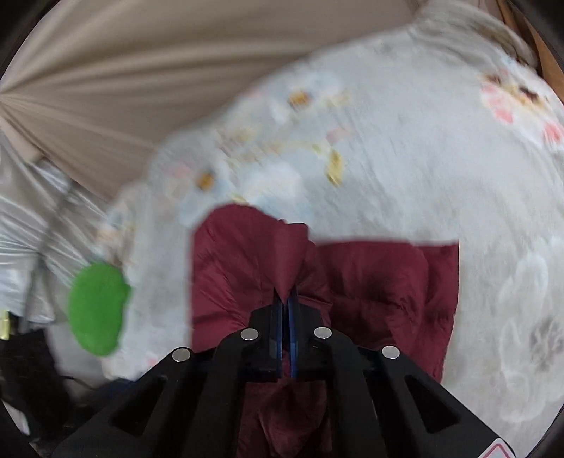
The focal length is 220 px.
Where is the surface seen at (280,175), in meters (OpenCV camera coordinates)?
(-0.010, -0.120, 0.399)

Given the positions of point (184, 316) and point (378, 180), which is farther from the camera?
point (184, 316)

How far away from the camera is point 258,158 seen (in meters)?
0.451

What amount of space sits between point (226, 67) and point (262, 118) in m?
0.209

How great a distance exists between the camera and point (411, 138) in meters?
0.268

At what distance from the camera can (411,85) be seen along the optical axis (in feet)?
0.918

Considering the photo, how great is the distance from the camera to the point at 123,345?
1.777ft

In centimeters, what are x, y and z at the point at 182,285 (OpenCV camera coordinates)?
(-23.6, 10.7, 45.1)

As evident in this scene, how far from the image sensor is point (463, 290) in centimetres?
17.3

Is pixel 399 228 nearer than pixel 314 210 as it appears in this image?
Yes

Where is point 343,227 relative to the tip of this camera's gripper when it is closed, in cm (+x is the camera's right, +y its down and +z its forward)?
(7.8, -5.3, 16.3)

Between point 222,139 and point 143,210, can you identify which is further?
point 143,210

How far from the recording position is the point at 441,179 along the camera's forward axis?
8.97 inches

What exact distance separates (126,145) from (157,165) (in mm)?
164

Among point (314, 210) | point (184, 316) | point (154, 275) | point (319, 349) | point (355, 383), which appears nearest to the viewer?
point (355, 383)

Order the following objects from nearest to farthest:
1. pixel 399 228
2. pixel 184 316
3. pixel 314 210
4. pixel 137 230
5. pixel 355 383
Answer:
1. pixel 355 383
2. pixel 399 228
3. pixel 314 210
4. pixel 184 316
5. pixel 137 230

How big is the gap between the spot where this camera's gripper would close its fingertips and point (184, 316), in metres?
0.375

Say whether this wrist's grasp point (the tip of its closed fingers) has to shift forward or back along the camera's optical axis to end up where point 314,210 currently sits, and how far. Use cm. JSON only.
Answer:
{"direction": "forward", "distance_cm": 20.1}

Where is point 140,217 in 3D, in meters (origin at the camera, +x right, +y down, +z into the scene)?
(-0.591, -0.088, 0.741)

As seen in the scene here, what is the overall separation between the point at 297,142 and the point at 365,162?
15.4 centimetres

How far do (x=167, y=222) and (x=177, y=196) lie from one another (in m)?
0.087

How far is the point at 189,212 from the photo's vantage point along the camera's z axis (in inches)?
21.85

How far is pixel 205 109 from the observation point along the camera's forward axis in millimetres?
563

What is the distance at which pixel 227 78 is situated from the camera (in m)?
0.476

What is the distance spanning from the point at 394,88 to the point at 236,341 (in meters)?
0.454

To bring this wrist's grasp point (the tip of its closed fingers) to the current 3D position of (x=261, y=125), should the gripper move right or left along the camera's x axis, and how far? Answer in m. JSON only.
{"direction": "left", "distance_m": 0.058}

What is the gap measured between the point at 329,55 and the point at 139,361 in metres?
0.979
